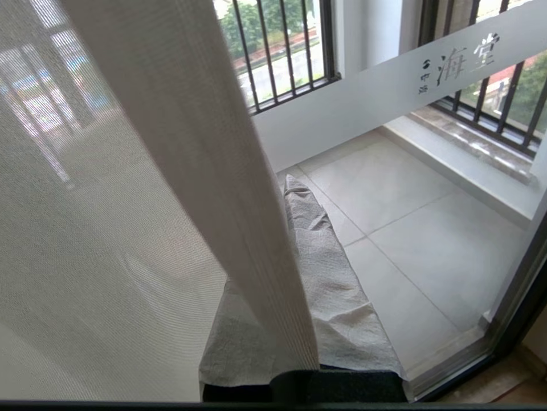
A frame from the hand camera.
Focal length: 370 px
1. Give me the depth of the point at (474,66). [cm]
45.9 centimeters
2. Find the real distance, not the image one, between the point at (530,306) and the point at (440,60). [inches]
37.8 inches
